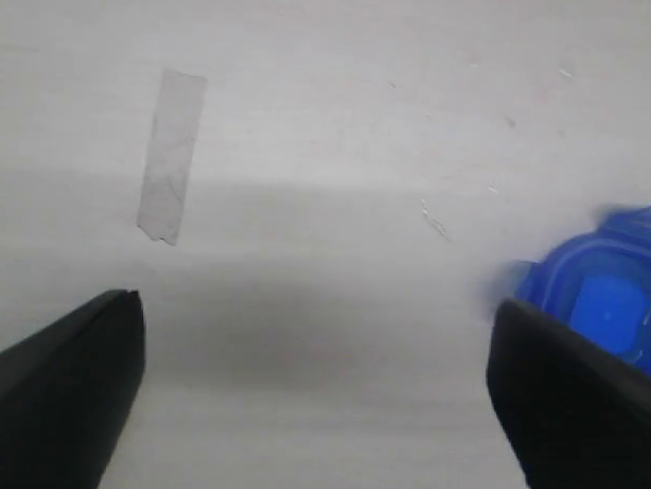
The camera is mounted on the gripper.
Input: Along the viewing direction, how far away is the lid at (609, 307) (centimetres)? Answer in a sentence.
Output: It's 26.8 centimeters away.
Input: Guess how far the point at (86, 83) is from the lens. (in centimetres) Tell me briefly.
Output: 23.6 centimeters.
Input: What's the distance to the point at (541, 139) from the camera position (centimetres)? Answer in a sentence.
Output: It's about 25.8 centimeters away.
Input: Can you tell how far the point at (273, 112) is from the camera (centimetres)? Answer in a sentence.
Output: I'd say 24.5 centimeters.
